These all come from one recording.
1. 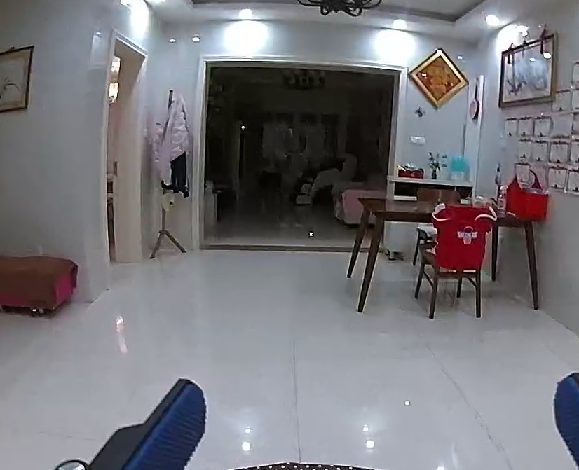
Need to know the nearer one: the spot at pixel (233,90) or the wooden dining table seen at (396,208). The wooden dining table seen at (396,208).
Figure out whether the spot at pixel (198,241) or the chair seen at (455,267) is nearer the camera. The chair seen at (455,267).
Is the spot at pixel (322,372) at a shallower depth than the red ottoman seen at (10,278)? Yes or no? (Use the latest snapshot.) Yes.
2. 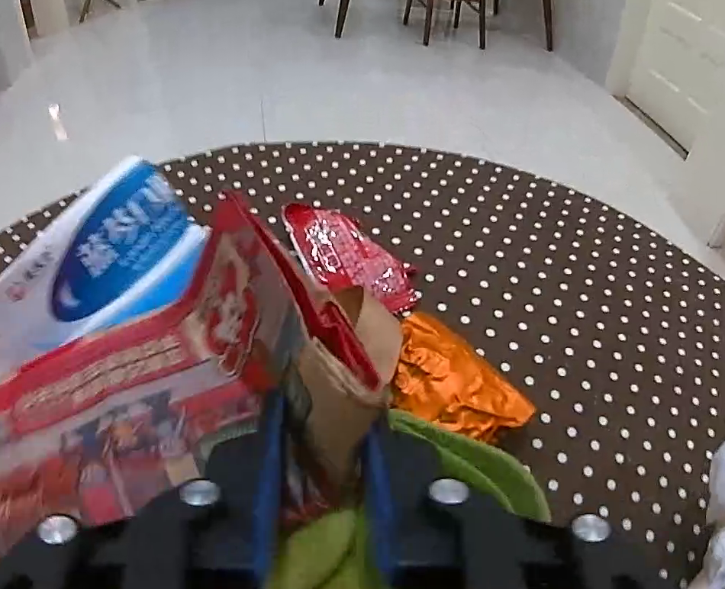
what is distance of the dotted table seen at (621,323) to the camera 20 centimetres.
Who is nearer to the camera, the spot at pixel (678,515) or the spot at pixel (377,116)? The spot at pixel (678,515).
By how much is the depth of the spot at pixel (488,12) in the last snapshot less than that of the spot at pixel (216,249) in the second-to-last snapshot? 161 centimetres.
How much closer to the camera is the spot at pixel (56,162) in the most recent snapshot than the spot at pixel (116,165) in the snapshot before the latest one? 245 centimetres.
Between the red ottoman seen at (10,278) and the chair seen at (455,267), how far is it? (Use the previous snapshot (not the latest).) 313 centimetres.
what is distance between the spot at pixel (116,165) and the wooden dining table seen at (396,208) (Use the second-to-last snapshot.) 263 centimetres.
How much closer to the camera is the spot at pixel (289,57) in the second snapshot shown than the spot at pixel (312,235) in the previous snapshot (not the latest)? 285 centimetres.
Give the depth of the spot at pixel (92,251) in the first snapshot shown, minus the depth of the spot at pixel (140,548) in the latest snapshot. 297 centimetres.
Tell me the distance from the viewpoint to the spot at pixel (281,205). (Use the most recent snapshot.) 23 centimetres.
